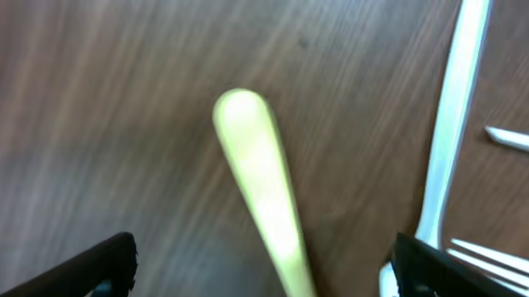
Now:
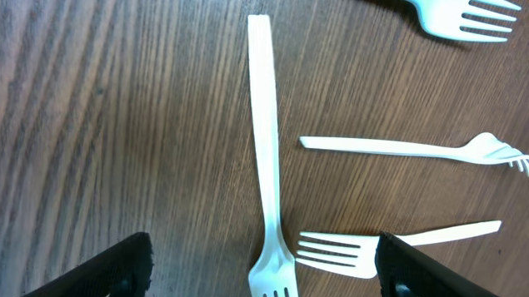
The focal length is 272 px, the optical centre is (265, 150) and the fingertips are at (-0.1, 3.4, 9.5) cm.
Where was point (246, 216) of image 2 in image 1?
[399, 201]
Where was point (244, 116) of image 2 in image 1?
[430, 89]
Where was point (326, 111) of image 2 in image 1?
[528, 103]
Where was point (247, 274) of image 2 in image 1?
[379, 271]
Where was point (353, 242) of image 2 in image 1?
[527, 269]
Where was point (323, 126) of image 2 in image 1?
[519, 119]
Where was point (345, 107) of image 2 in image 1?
out of view
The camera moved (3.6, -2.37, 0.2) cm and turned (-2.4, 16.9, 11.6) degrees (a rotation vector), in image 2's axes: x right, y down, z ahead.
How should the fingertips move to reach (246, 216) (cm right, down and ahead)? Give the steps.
Same point in image 1: (399, 201)
Lens distortion: small
Without the rotation = (399, 201) rotated by (2.4, -16.9, -11.6) degrees = (315, 168)
Parallax in x = 315 - 246 = 69 px
Pixels from centre = 315 - 265 = 50 px
Depth = (focal length × move right - pixels from centre × move ahead) / parallax = (272 × 3.6 - 50 × 0.2) / 69 = (979.2 - 10) / 69 = 969.2 / 69 = 14.0 cm
Right of the camera = (x - centre x) × depth / focal length = (246 - 265) × 14.0 / 272 = -1.0 cm
Down from the camera = (y - centre y) × depth / focal length = (216 - 150) × 14.0 / 272 = 3.4 cm
From the fingertips = (right, down, depth) - fingertips = (-1.0, 3.4, 14.0) - (-0.1, 3.4, 9.5) = (-0.9, 0.0, 4.5) cm
Between the fingers? no
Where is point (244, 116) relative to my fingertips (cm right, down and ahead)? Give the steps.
Same point in image 1: (430, 89)
Lens distortion: small
Without the rotation = (430, 89) rotated by (2.4, -16.9, -11.6) degrees = (322, 63)
Parallax in x = 322 - 244 = 78 px
Pixels from centre = 322 - 265 = 57 px
Depth = (focal length × move right - pixels from centre × move ahead) / parallax = (272 × 3.6 - 57 × 0.2) / 78 = (979.2 - 11.4) / 78 = 967.8 / 78 = 12.4 cm
Right of the camera = (x - centre x) × depth / focal length = (244 - 265) × 12.4 / 272 = -1.0 cm
Down from the camera = (y - centre y) × depth / focal length = (116 - 150) × 12.4 / 272 = -1.6 cm
From the fingertips = (right, down, depth) - fingertips = (-1.0, -1.6, 12.4) - (-0.1, 3.4, 9.5) = (-0.9, -5.0, 2.9) cm
Between the fingers? no
